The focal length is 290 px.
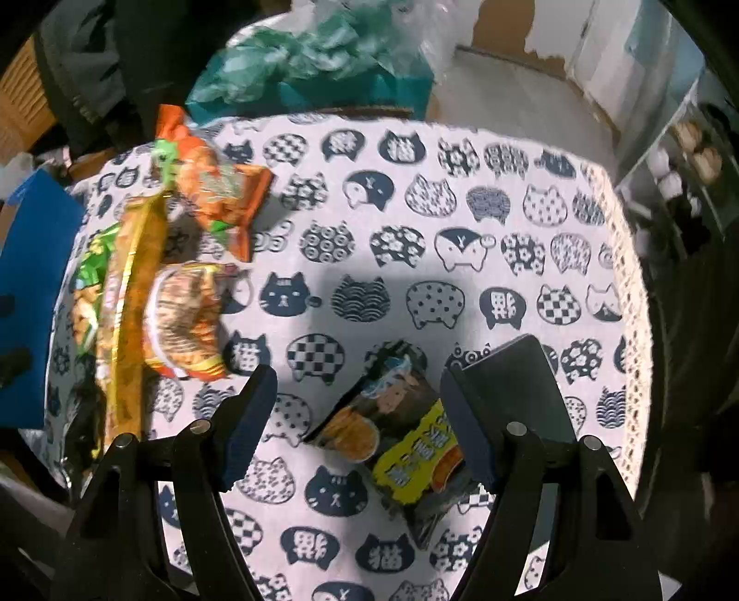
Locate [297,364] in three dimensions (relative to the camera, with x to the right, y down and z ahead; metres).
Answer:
(-0.041, 0.044, 0.187)

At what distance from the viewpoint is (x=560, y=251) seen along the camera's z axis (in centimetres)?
19.2

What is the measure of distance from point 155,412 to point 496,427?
23.1 cm

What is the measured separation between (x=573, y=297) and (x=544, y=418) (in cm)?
9.6

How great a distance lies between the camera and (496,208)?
20.8 cm

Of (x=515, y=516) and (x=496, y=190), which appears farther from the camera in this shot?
(x=496, y=190)

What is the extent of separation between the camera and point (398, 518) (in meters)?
0.143

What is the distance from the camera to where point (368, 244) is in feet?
0.689

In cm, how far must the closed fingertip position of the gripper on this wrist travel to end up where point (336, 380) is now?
5.8

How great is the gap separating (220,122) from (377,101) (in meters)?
0.221

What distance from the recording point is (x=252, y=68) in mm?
228

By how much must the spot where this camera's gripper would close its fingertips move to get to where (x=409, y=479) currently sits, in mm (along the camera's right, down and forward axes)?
(25, 54, -8)

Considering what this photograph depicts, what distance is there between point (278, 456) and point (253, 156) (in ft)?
0.810

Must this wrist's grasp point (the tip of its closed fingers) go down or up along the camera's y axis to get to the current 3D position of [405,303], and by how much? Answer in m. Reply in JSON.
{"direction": "up", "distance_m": 0.033}

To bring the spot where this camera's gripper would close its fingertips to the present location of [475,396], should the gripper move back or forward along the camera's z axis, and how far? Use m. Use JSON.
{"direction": "back", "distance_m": 0.041}

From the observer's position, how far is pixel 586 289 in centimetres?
17.7

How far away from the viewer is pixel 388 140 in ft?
0.698

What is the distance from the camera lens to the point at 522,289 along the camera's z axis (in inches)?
7.48

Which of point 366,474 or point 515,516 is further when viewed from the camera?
point 366,474

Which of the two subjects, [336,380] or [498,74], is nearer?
[336,380]

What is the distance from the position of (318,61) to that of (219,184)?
0.214 metres

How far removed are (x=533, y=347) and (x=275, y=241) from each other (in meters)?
0.207

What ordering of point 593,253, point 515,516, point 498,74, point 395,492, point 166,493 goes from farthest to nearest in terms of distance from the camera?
point 498,74 → point 593,253 → point 166,493 → point 395,492 → point 515,516

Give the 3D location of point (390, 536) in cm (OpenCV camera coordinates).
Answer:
(2.1, 15.3, 13.6)

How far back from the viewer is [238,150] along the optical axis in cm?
22.7

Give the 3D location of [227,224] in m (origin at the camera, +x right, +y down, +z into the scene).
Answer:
(-0.093, -0.053, 0.183)

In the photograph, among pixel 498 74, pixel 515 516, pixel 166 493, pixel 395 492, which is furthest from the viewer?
pixel 498 74
